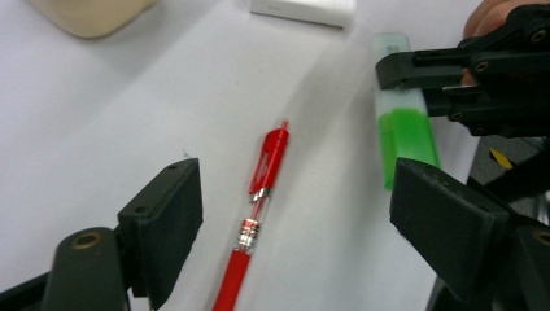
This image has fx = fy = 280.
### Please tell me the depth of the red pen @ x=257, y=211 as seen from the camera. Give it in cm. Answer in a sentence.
The red pen @ x=257, y=211 is at a depth of 17.5 centimeters.

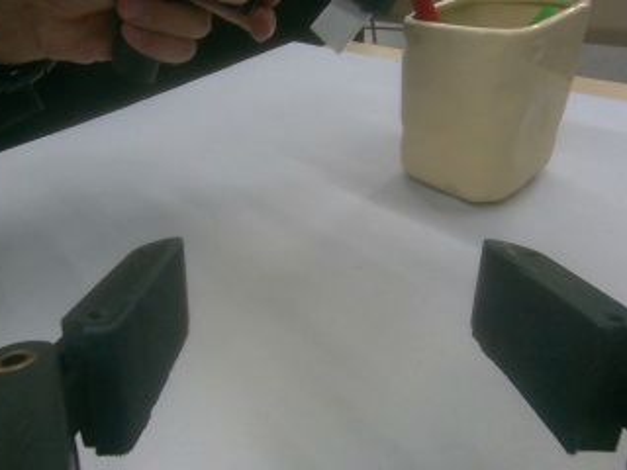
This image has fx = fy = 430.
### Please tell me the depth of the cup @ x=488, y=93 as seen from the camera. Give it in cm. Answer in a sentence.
The cup @ x=488, y=93 is at a depth of 23.7 centimeters.

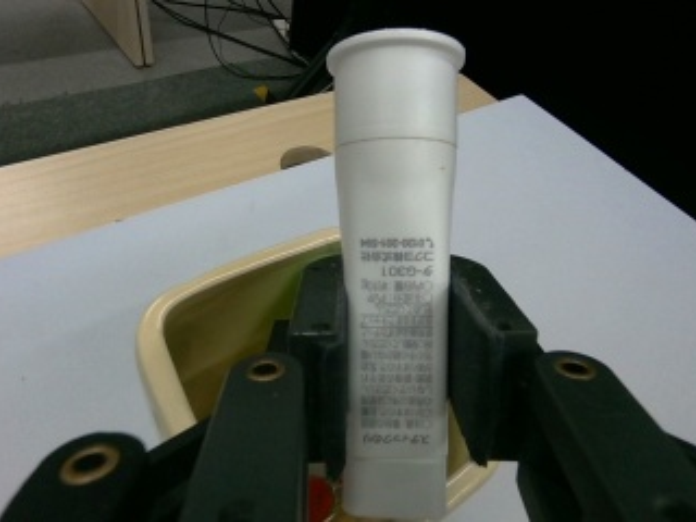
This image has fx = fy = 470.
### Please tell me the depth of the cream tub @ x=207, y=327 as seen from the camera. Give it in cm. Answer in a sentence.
The cream tub @ x=207, y=327 is at a depth of 14.1 centimeters.

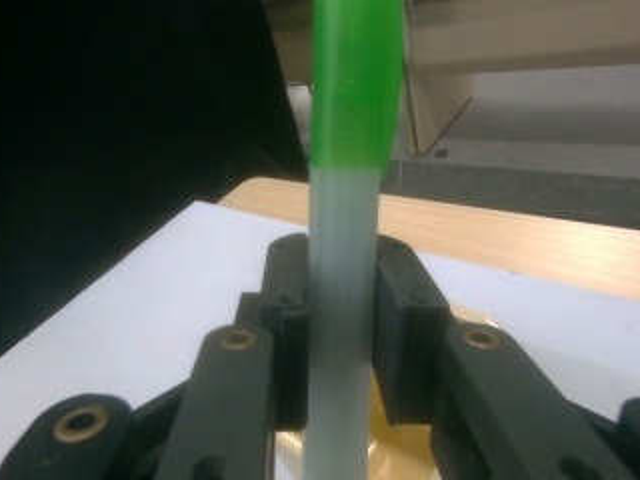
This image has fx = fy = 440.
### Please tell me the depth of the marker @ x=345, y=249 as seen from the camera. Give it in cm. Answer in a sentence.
The marker @ x=345, y=249 is at a depth of 8.5 centimeters.

